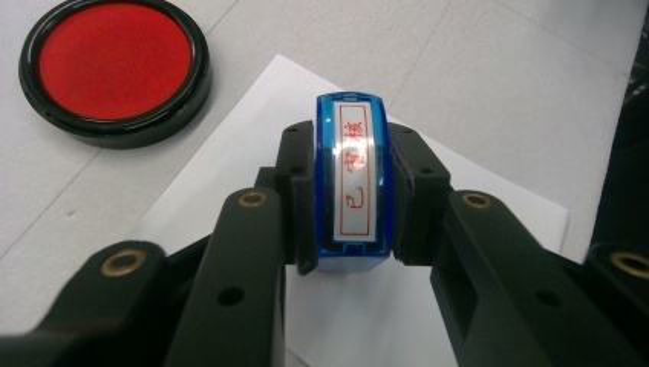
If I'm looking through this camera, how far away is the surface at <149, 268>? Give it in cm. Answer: approximately 5.8 cm
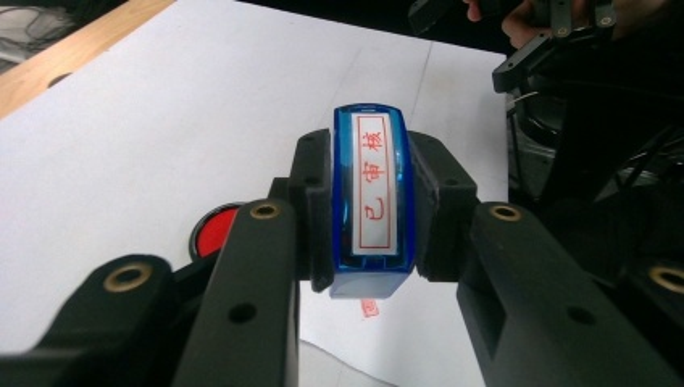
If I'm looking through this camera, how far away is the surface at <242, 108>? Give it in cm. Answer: approximately 38.3 cm
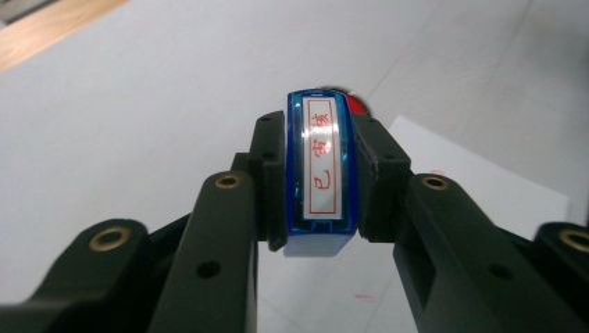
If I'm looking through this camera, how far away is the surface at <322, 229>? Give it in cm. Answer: approximately 9.6 cm
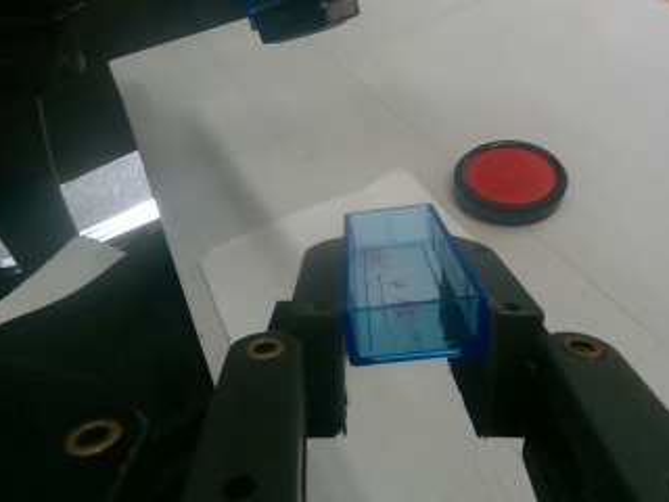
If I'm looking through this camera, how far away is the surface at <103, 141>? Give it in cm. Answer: approximately 122.5 cm
